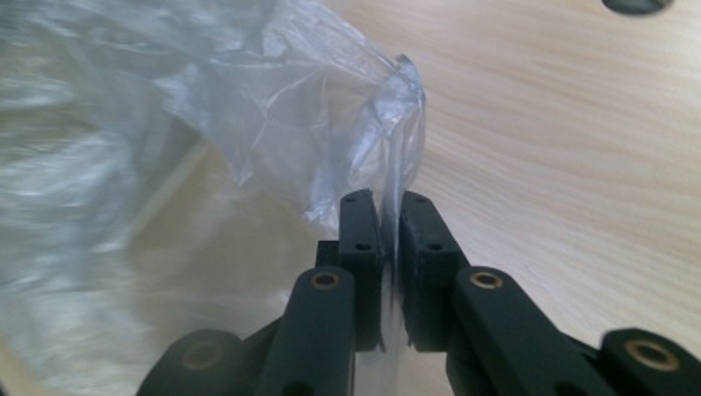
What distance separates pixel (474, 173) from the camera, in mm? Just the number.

262

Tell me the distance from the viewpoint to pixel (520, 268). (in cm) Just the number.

22.9

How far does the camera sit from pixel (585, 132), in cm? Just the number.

25.5

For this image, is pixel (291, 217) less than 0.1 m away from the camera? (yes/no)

No

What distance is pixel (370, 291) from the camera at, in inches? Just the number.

3.2

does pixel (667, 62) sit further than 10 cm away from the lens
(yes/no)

Yes

